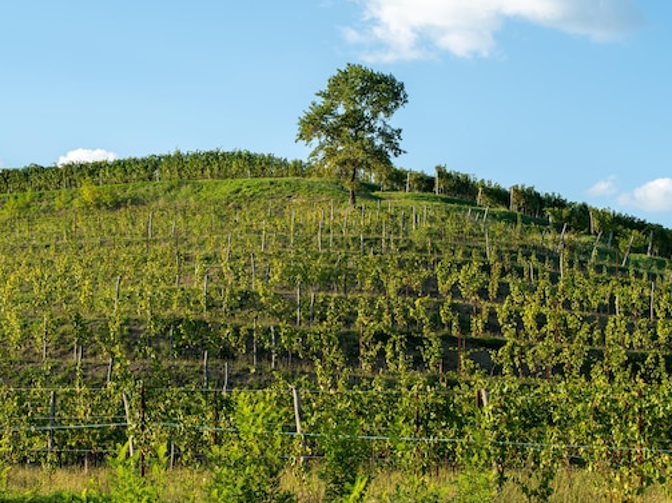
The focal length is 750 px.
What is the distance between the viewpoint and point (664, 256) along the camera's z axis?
1885 inches

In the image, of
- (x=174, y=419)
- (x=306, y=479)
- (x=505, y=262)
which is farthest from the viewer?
(x=505, y=262)

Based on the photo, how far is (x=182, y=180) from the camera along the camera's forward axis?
51.3 metres

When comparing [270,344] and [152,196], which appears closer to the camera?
[270,344]

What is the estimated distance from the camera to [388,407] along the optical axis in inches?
577

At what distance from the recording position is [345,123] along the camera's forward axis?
42.7m

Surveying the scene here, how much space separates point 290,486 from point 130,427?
11.4 feet

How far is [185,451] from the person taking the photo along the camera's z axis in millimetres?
14897

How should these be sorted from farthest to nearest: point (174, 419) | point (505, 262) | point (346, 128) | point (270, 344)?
point (346, 128) → point (505, 262) → point (270, 344) → point (174, 419)

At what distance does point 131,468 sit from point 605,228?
43840 mm

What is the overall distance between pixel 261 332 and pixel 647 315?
53.4 feet

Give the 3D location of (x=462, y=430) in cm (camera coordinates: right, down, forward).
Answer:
(202, 285, 1192)

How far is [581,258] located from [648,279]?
3270 millimetres

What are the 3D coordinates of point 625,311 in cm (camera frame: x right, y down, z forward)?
(1169, 242, 3003)

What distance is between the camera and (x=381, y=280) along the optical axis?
94.9ft

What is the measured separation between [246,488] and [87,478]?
471cm

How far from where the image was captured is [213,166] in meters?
55.9

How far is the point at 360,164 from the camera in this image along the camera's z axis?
42.6m

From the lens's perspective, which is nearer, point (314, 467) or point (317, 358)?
point (314, 467)

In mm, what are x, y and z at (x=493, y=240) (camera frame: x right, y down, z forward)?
(7497, -511, 35437)

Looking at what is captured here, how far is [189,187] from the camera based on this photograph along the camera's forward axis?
4929cm

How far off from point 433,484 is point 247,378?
1364 cm

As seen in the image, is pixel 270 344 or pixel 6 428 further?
pixel 270 344
